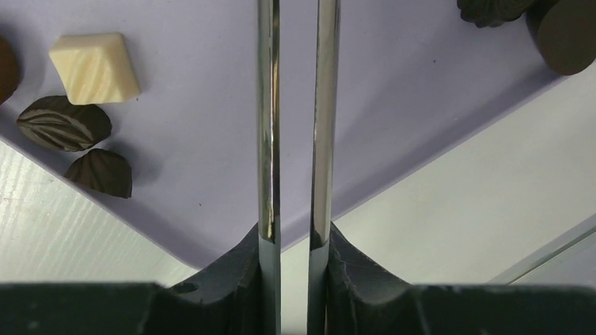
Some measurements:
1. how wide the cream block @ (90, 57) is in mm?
Approximately 28 millimetres.
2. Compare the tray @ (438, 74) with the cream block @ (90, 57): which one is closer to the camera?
The cream block, I think.
